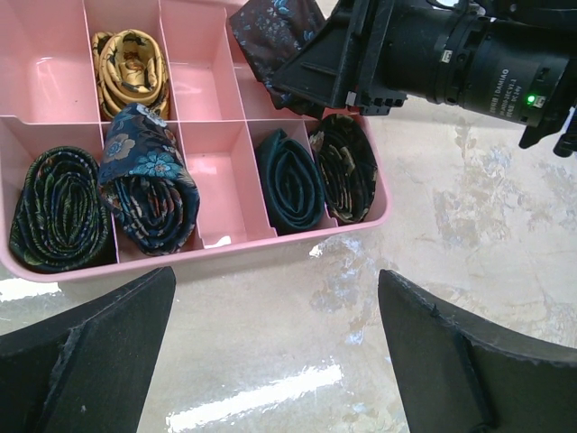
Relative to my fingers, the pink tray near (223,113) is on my left.
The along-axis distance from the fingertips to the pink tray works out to 253mm.
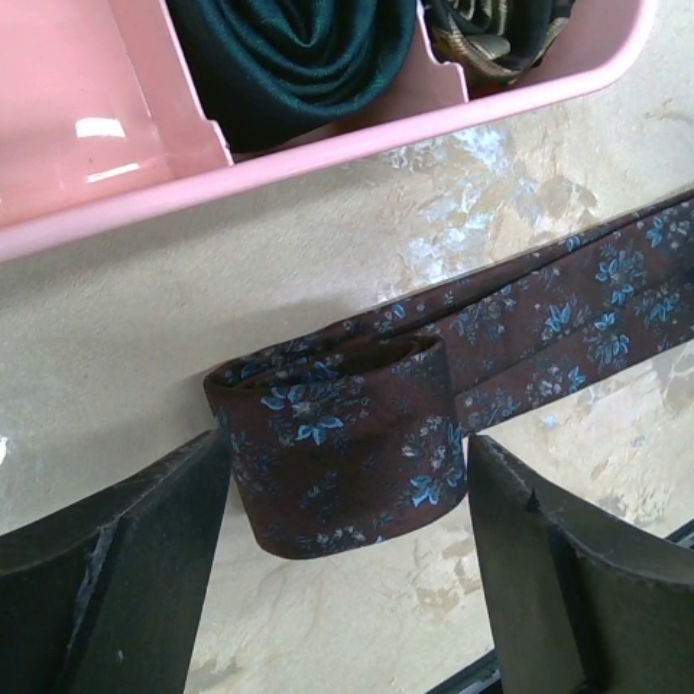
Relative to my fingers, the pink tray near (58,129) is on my left.
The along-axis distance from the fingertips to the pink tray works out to 77mm.
